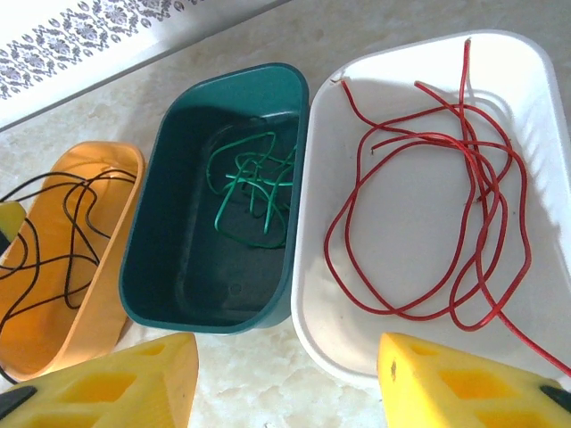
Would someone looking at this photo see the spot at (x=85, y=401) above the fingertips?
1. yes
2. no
2.
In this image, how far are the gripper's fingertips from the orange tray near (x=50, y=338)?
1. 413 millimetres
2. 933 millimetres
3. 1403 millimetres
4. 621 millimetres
1.
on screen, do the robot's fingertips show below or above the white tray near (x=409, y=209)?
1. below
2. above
1.
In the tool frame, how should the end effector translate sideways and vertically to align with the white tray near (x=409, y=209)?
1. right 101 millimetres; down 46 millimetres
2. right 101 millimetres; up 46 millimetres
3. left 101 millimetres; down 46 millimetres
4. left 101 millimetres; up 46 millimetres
1.
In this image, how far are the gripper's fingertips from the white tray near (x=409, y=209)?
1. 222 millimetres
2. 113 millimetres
1.
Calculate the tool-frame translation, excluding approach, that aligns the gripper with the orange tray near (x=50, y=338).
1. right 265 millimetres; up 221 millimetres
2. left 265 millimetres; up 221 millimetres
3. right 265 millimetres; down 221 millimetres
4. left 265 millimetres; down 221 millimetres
4.
